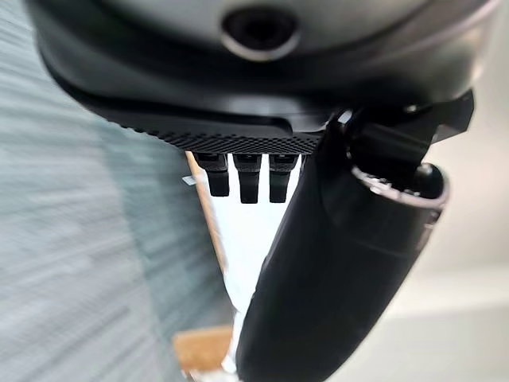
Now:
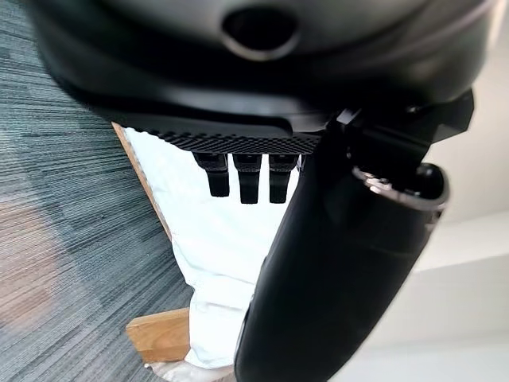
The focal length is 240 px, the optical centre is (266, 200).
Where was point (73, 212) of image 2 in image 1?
[148, 245]
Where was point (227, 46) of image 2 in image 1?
on the gripper
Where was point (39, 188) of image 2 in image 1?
[132, 226]
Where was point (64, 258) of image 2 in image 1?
[141, 280]
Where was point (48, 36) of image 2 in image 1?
on the gripper
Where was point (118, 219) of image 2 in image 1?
[174, 252]
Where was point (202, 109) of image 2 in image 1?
on the gripper
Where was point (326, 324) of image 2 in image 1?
on the gripper
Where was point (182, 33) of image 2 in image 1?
on the gripper
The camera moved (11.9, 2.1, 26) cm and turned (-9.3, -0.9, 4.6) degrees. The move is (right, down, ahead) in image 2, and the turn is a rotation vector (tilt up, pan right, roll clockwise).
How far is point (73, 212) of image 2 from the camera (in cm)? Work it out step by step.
In image 1: (148, 245)
Lens distortion: small
Corrected for the turn = (148, 245) rotated by (9.3, 0.9, -4.6) degrees = (157, 214)
Disparity in x = 157 − 73 = 84 px
Pixels from centre = 157 − 266 = -109 px
Depth = (focal length × move right − pixels from centre × move ahead) / disparity = (240 × 11.9 − (-109) × 26) / 84 = (2856 − (-2834)) / 84 = 5690 / 84 = 67.7 cm
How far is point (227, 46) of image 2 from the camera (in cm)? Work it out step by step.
In image 1: it moves with the camera, so can't triangulate
Depth ≈ 4.7 cm
